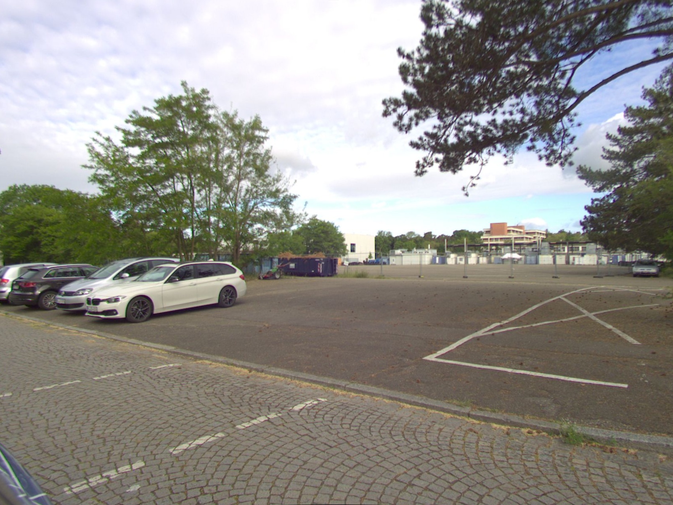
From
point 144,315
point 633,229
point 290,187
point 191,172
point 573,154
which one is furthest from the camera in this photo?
point 633,229

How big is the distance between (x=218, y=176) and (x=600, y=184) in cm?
3806

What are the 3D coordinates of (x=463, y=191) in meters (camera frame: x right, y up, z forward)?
(3.63, 1.70, 12.00)

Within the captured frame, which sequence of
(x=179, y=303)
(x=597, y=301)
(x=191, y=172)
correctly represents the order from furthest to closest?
(x=191, y=172)
(x=597, y=301)
(x=179, y=303)

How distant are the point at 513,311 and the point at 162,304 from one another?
911 centimetres

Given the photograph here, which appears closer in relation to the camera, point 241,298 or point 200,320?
point 200,320

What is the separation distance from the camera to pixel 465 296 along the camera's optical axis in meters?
14.2

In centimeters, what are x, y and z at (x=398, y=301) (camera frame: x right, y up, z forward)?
(195, -151, 1326)

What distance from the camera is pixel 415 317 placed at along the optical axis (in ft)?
33.7

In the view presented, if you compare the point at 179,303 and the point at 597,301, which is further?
the point at 597,301

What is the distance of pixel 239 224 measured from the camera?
941 inches

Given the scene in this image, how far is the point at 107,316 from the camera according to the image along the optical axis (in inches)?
407

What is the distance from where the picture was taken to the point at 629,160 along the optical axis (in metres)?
40.1

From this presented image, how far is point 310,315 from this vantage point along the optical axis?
11.1 meters

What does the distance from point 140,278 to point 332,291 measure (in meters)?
7.72

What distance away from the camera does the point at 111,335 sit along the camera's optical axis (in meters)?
9.27

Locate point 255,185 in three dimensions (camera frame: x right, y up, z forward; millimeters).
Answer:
(-4838, 3844, 24869)

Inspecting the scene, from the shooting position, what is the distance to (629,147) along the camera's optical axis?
41.5 metres

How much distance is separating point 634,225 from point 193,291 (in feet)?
139

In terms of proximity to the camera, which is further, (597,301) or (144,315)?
(597,301)

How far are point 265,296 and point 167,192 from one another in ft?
32.3

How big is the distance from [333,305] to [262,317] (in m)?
2.61

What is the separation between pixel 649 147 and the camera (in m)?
38.9
